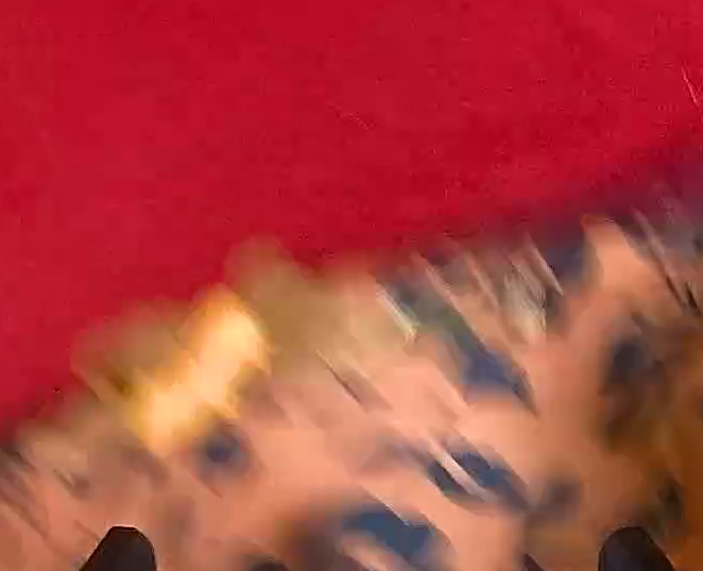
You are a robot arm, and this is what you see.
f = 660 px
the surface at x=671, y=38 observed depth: 8.0 in.
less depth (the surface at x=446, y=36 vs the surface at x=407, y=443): The surface at x=407, y=443.
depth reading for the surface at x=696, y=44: 7.9 in.
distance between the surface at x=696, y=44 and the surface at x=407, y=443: 6.7 in.
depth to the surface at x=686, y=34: 7.9 in.
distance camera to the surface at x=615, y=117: 8.6 in.
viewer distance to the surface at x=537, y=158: 9.2 in.
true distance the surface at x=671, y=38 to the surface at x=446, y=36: 3.3 in.
